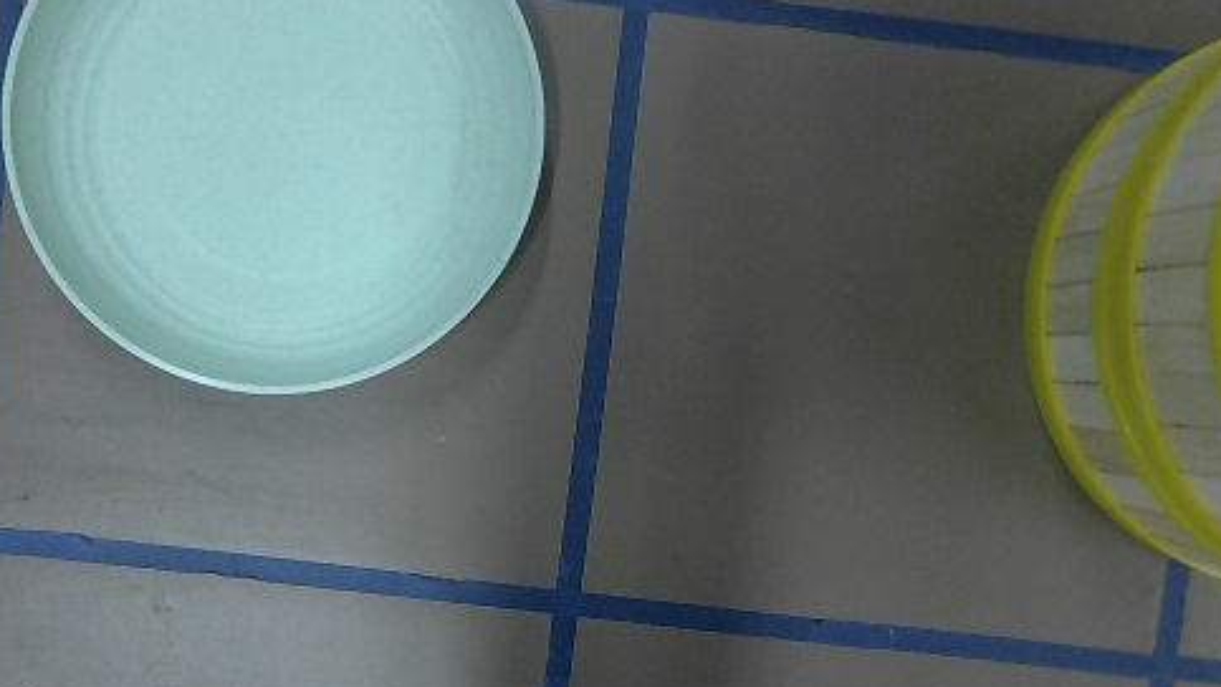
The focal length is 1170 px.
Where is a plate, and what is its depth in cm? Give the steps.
Location: (276, 89)
Edges: (3, 121), (542, 121)
Size in the image = 542 - 3 = 539 px
Actual size ≈ 19.7 cm
Distance = focal length × actual size / size in the image = 1170 × 19.7 / 539 = 42.8 cm
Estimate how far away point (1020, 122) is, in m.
0.461
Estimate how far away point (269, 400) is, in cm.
46.2
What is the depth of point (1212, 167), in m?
0.357
